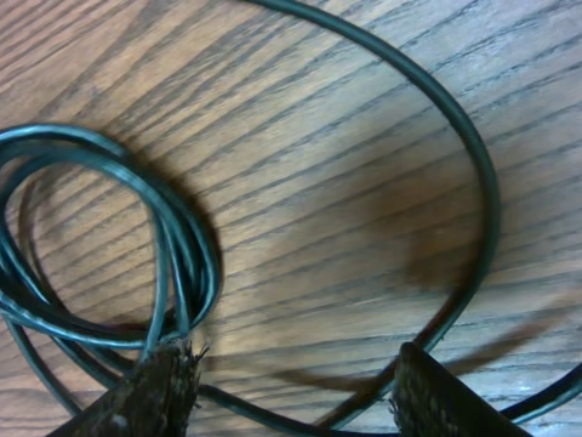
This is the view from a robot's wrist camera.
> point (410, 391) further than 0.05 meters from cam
Yes.
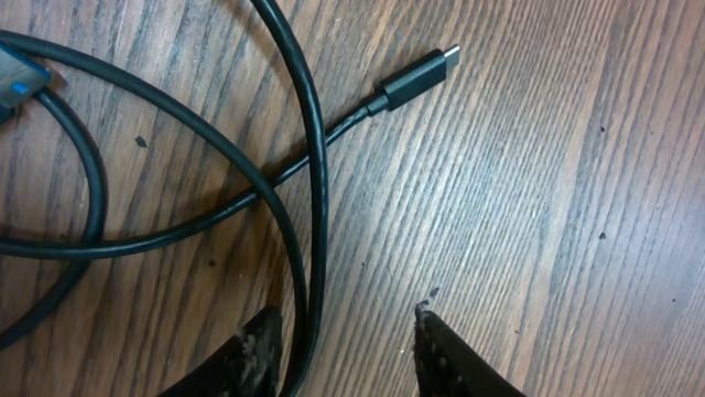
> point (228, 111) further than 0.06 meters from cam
Yes.
